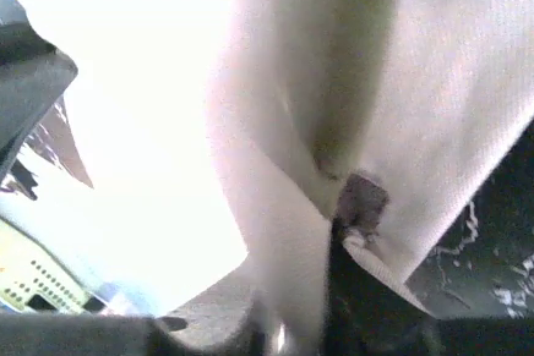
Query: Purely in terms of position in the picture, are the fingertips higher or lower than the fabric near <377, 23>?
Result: lower
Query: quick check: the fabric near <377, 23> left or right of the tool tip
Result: right
